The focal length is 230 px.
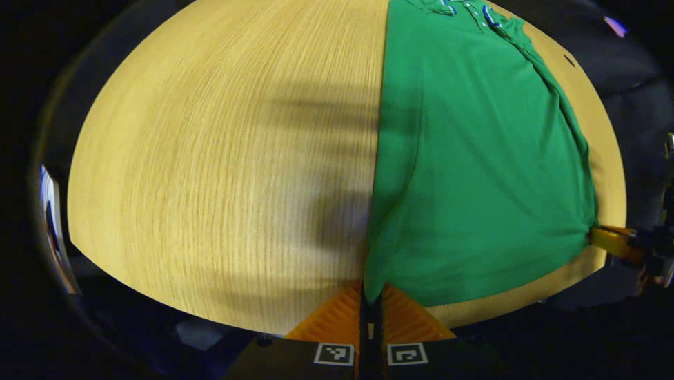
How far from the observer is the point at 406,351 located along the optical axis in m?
0.056

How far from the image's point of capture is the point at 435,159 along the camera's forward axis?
14.2cm

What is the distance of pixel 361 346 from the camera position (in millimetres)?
70

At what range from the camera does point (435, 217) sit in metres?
0.134

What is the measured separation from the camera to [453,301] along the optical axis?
0.428 feet

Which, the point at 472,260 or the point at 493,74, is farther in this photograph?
the point at 493,74

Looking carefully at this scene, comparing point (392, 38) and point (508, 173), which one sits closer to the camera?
point (508, 173)

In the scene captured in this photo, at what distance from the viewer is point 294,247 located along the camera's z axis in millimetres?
134

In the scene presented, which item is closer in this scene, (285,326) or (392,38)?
(285,326)

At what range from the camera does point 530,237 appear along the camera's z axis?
5.33 inches

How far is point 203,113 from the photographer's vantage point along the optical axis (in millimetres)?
143

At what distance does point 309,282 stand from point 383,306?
5.1cm

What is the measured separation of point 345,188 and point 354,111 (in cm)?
6.3

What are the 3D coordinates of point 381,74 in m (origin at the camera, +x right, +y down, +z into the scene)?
(0.032, -0.107, 0.155)

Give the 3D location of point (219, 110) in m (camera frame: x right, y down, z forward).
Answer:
(-0.093, -0.069, 0.143)

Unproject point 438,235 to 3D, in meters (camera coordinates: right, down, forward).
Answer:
(0.066, 0.034, 0.132)

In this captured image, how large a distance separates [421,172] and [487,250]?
86 mm

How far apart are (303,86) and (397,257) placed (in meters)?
0.154

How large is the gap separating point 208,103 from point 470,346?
0.750 feet

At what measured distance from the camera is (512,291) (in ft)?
0.437

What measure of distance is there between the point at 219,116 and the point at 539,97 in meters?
0.343
